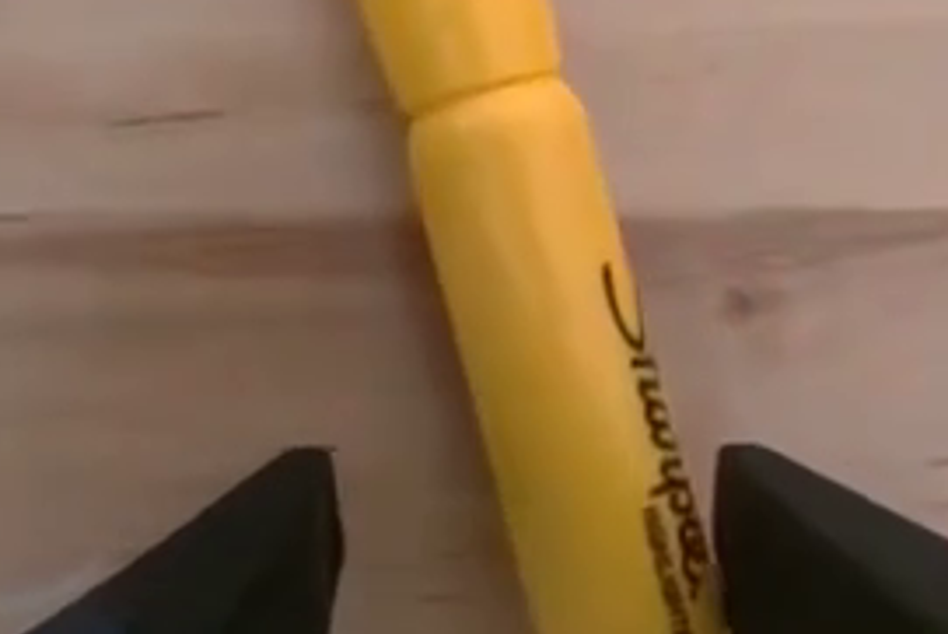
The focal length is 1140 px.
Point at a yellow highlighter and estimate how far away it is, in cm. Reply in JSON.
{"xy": [568, 369], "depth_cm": 9.6}
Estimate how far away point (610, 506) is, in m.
0.097
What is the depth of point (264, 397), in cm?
10.9
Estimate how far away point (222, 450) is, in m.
0.108
